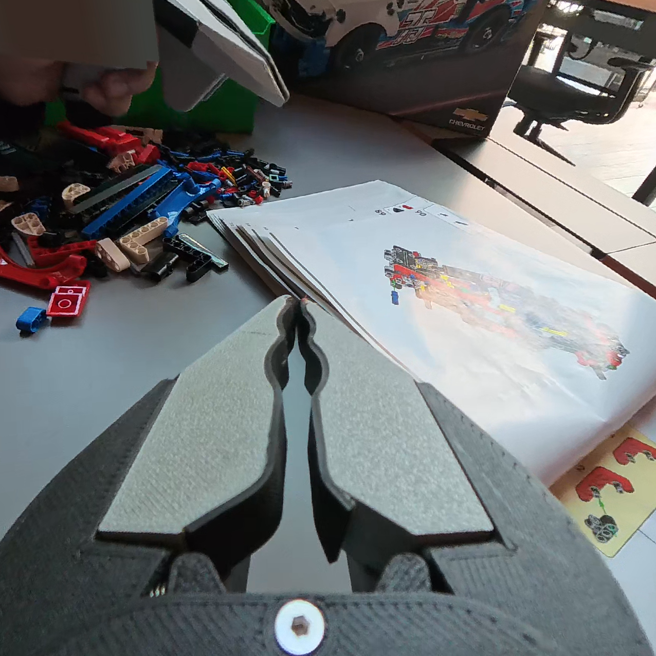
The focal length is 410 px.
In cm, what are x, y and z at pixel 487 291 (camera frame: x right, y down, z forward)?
(10.4, -2.3, 28.8)

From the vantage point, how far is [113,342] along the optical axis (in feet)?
0.715

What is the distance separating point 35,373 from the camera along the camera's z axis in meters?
0.194

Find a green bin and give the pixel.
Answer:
[226, 111]

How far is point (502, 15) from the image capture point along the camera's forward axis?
503 mm

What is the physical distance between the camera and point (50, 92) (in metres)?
0.276

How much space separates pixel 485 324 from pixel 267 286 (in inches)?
5.49

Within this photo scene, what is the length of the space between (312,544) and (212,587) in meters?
0.124

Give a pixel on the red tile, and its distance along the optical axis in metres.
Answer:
[66, 302], 0.223 metres

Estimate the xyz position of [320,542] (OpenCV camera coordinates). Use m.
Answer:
(-0.004, 0.089, 0.167)

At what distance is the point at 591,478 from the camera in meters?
0.213

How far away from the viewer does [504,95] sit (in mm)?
551

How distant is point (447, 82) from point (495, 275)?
14.56 inches

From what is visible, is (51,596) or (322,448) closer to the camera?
(51,596)

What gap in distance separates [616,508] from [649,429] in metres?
0.067

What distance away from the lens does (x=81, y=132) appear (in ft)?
1.118

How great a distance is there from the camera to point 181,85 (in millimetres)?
266
